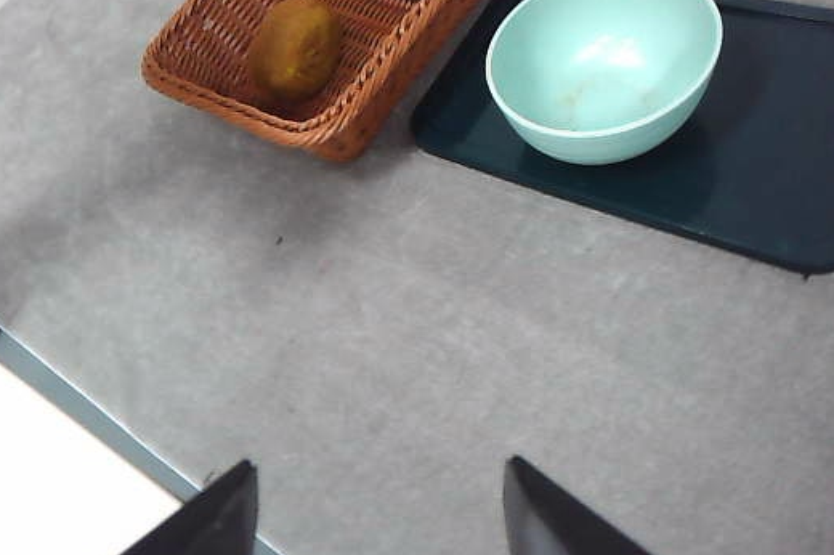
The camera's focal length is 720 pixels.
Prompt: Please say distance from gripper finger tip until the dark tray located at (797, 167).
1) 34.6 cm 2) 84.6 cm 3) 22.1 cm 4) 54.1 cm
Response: 1)

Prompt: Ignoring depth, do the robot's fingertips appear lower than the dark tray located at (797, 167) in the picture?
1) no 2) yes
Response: 2)

